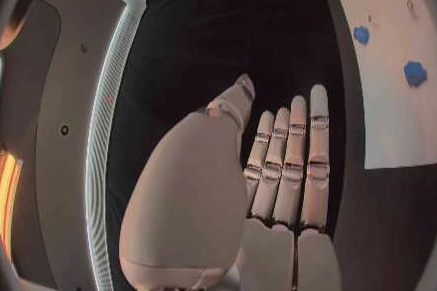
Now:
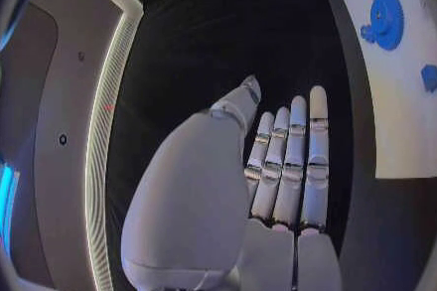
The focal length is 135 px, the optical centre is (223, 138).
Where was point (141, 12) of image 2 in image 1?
[144, 5]
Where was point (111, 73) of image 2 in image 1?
[113, 66]
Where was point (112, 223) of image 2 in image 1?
[112, 213]
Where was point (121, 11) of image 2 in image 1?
[124, 3]
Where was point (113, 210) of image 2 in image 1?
[113, 200]
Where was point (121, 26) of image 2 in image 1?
[124, 18]
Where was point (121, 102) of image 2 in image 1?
[123, 94]
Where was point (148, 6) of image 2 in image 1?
out of view
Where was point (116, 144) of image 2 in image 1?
[117, 135]
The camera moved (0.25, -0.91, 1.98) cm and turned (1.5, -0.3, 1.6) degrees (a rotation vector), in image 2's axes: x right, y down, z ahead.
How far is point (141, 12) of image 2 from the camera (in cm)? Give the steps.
Same point in image 1: (144, 5)
Lens distortion: too large to triangulate
Depth ≈ 118.2 cm
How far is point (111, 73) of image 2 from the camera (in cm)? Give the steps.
Same point in image 1: (113, 66)
Lens distortion: too large to triangulate
Depth ≈ 96.3 cm
